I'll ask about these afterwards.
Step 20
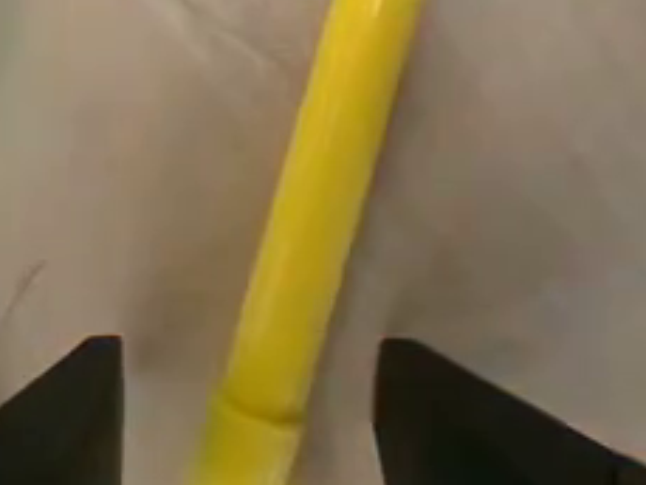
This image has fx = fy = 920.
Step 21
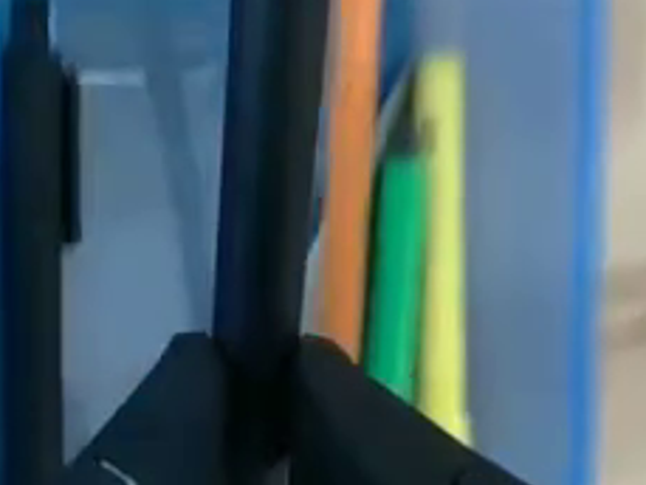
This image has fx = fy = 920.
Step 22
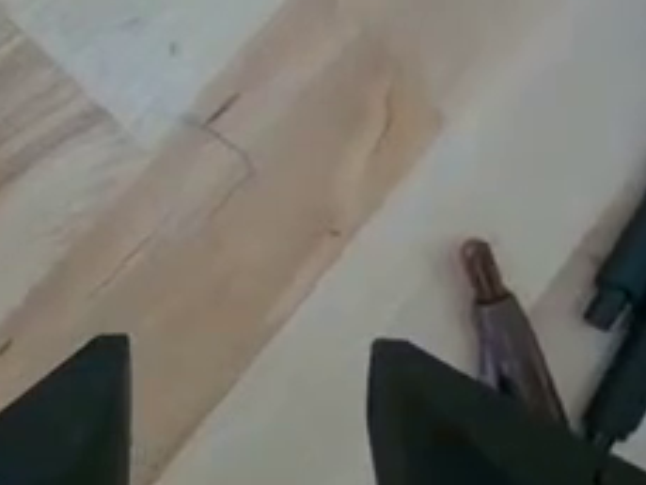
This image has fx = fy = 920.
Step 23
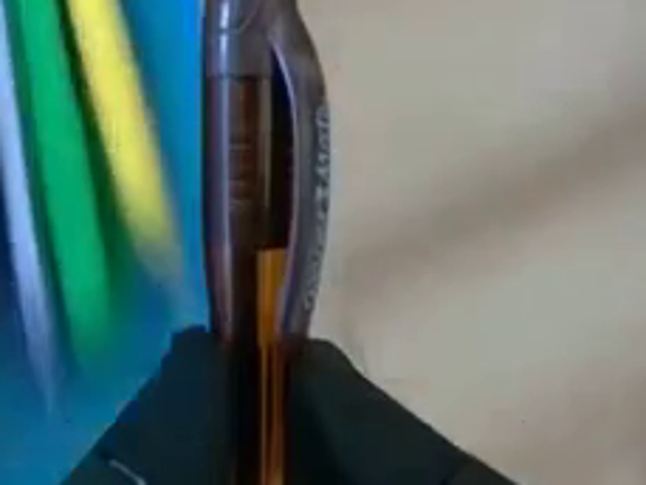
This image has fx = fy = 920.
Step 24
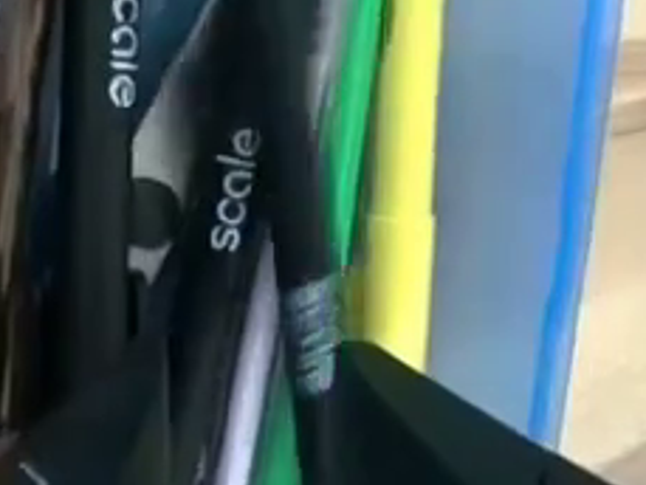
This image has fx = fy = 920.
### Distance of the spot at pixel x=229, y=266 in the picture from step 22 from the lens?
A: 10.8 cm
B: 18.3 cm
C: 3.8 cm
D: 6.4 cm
B

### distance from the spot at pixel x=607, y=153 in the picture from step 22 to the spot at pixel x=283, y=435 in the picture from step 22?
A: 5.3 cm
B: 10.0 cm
B

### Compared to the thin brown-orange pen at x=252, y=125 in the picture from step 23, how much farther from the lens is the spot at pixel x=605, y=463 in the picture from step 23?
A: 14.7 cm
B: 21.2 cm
B

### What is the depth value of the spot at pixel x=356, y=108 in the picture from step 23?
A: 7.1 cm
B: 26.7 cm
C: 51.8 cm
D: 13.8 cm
B

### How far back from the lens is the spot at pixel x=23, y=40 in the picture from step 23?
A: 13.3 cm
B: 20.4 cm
B

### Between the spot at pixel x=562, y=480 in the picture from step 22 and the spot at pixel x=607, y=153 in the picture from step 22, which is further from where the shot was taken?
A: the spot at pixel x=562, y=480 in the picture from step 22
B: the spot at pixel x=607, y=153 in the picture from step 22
B

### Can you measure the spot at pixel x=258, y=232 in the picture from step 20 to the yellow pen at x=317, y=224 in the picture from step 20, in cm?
1.0 cm

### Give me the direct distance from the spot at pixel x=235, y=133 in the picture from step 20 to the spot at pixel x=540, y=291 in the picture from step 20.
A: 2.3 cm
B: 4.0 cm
B

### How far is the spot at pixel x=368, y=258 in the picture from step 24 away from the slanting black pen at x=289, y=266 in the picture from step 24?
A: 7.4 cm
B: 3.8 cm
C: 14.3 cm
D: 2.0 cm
D

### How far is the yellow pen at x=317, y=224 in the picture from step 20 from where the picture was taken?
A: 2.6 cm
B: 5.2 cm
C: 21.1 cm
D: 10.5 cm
D

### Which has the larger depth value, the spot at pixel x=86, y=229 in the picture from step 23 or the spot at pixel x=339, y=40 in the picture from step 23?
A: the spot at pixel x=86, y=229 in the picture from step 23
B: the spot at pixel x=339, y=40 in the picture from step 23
B

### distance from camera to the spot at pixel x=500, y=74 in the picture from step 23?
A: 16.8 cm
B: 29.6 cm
B

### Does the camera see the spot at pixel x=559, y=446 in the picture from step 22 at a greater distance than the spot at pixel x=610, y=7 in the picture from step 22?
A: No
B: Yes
A

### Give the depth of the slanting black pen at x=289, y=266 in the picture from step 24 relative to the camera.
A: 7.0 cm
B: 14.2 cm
B

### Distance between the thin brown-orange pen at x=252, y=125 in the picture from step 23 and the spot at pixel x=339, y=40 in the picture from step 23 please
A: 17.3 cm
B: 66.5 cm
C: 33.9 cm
A

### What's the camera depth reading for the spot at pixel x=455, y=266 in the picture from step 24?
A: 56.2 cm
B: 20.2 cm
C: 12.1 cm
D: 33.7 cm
B

